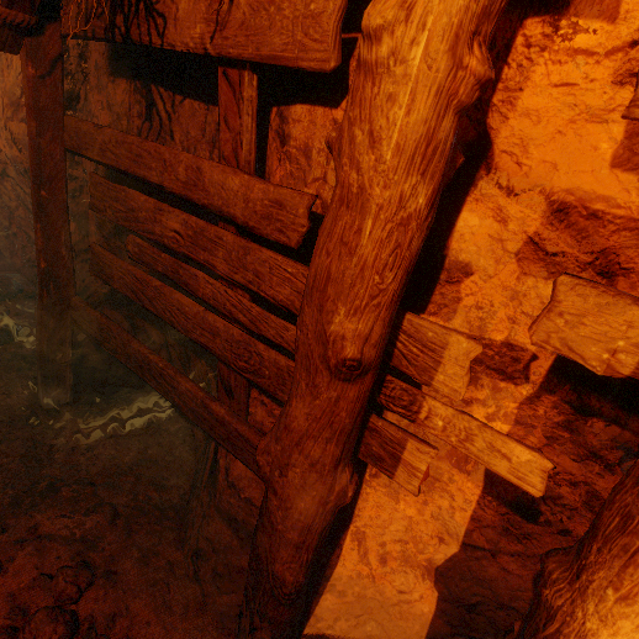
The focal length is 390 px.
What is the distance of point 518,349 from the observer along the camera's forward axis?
1.76 m

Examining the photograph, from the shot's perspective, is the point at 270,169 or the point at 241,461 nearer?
the point at 270,169

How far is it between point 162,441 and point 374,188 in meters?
3.05

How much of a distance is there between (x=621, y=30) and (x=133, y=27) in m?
2.18

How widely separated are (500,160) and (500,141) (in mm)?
73

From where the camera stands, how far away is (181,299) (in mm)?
2326

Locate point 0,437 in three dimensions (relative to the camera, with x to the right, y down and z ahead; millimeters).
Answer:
(-2462, 902, 3073)

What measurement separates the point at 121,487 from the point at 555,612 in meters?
2.74

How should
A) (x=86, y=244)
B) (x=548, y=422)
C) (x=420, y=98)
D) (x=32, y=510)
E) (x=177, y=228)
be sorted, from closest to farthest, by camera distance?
(x=420, y=98), (x=548, y=422), (x=177, y=228), (x=32, y=510), (x=86, y=244)

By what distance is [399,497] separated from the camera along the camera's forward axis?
2.21m

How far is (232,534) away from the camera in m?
2.40

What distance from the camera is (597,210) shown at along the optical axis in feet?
4.53

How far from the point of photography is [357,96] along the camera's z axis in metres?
1.13

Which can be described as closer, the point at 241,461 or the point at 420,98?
the point at 420,98

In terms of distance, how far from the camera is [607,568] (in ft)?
3.57

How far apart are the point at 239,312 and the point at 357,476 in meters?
0.98

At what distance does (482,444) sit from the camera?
148 cm

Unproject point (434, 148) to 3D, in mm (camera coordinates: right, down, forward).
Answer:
(332, -494, 1118)

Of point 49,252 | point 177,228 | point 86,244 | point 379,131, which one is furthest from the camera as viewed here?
point 86,244

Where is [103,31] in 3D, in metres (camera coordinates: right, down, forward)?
(-1.23, -1.64, 2.16)

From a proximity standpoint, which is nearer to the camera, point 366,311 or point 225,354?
point 366,311

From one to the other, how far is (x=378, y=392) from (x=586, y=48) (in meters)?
1.36

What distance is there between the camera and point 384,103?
1081 millimetres
